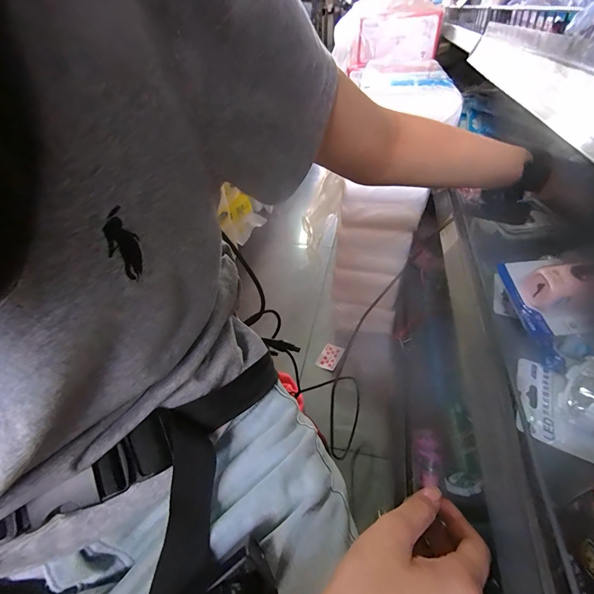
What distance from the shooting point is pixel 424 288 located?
78.8 cm

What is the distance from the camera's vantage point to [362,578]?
16.8 centimetres

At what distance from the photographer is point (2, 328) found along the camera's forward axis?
0.393 feet

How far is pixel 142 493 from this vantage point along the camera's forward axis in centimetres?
20.4

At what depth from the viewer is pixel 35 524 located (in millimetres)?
182

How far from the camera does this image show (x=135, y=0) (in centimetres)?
11.2

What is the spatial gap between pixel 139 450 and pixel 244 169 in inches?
7.44

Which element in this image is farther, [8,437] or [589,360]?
[589,360]

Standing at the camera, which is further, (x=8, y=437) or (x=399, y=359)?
(x=399, y=359)

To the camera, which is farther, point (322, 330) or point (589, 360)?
point (322, 330)

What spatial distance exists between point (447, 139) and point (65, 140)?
334 mm

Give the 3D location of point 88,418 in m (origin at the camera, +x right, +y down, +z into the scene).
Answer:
(-0.110, 0.064, 0.168)

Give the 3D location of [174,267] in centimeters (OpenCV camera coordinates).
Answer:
(-6.6, -1.6, 17.0)

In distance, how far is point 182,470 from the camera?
0.668 ft

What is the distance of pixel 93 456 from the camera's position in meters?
0.187

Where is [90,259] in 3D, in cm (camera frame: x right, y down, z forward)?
(-7.9, -1.5, 12.2)

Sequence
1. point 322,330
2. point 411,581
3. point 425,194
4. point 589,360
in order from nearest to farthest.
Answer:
point 411,581
point 589,360
point 425,194
point 322,330

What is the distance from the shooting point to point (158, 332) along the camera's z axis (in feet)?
0.564

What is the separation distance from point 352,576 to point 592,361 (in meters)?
0.276

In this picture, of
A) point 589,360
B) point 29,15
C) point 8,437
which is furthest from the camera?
point 589,360

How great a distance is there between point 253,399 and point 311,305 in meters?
0.798

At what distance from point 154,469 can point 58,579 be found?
68mm

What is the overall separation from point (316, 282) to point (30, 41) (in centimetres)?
100.5
